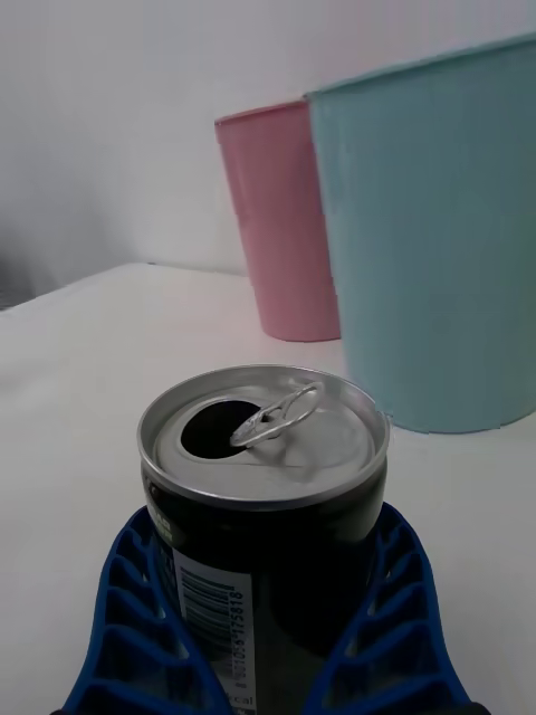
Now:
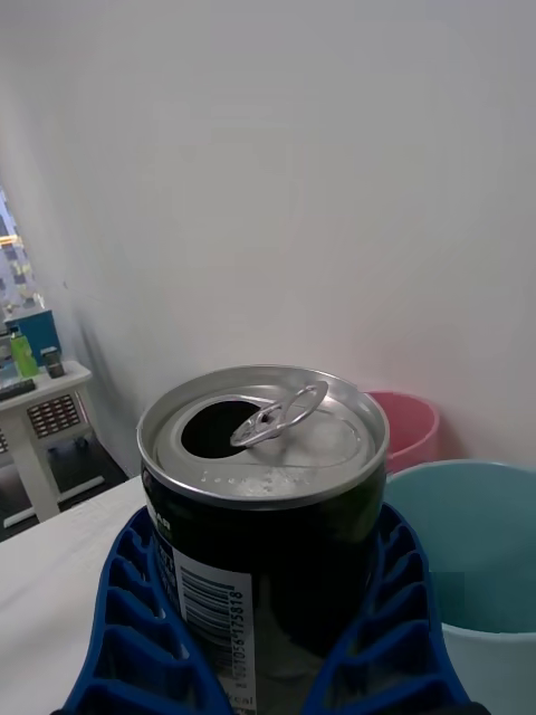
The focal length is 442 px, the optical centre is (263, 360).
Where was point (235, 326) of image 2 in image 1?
[143, 99]
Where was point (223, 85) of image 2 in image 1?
out of view
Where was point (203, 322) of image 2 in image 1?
[105, 111]
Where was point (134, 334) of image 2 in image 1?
[21, 169]
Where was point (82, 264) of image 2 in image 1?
out of view
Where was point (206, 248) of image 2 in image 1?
out of view
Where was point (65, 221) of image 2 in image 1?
out of view
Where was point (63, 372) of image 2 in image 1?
out of view
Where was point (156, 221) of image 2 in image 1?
out of view
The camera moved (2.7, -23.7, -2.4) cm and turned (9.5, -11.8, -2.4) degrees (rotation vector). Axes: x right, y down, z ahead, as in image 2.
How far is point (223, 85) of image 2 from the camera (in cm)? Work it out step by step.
Same point in image 1: out of view, so can't triangulate
Depth by eye ~ 59.4 cm
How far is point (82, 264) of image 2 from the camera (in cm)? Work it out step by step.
Same point in image 1: out of view, so can't triangulate
Depth by eye ~ 152.4 cm
